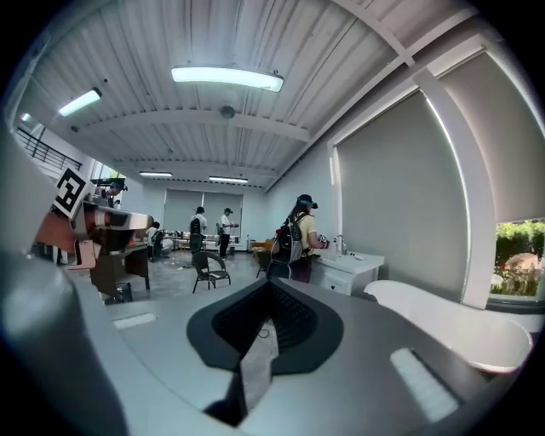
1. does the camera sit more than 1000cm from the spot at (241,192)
No.
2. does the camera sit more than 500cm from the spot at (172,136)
No.
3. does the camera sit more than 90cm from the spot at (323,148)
Yes.
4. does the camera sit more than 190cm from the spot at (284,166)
Yes.
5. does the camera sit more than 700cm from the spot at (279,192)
No.
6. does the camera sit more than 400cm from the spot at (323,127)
No.
